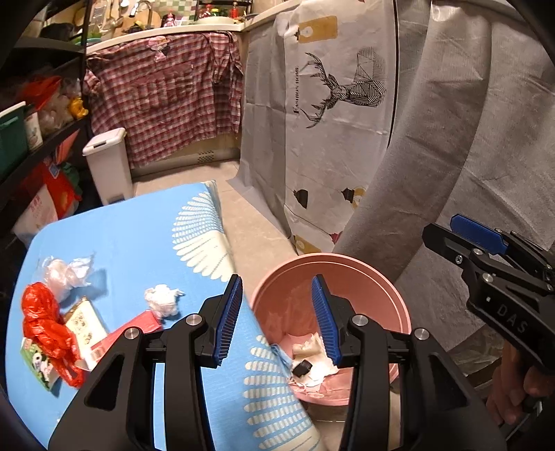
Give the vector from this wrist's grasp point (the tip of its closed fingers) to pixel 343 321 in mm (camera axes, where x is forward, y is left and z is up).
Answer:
(-54, -27, -4)

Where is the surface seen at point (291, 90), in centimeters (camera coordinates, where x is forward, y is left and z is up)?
(46.1, -3.4, 34.3)

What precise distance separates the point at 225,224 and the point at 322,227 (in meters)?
0.415

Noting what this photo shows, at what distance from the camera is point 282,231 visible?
816mm

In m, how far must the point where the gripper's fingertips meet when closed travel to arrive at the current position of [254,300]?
0.168

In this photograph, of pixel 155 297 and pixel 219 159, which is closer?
pixel 155 297

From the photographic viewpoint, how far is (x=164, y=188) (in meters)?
0.990

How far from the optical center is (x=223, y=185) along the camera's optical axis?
104.6cm

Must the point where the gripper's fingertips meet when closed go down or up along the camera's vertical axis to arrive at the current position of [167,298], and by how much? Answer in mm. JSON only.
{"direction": "down", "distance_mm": 48}

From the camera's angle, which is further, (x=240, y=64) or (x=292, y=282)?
(x=240, y=64)

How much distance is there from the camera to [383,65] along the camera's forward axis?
0.264m

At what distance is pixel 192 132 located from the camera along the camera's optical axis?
98.1 cm

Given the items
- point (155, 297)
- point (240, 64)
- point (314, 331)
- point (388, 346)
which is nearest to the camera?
point (388, 346)

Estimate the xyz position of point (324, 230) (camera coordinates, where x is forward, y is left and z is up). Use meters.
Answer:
(0.575, -0.128, -0.011)

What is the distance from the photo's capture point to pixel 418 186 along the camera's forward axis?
0.277 metres

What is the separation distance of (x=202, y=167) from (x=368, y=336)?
1.270 m

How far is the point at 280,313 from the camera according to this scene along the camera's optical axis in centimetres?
40.1

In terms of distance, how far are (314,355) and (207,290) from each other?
0.350 meters

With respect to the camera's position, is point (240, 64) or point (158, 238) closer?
point (158, 238)

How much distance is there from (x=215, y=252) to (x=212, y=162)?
1075mm

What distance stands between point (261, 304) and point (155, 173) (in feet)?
3.696

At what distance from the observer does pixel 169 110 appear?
2.794ft

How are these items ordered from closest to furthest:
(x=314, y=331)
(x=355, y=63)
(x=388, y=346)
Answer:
(x=388, y=346) < (x=355, y=63) < (x=314, y=331)

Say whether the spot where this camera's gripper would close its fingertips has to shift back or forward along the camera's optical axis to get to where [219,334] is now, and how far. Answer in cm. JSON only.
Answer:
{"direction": "back", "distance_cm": 5.9}

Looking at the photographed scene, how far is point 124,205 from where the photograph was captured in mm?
358

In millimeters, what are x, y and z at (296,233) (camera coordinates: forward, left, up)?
(687, -60, -26)

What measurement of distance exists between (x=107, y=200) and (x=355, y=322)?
1101 mm
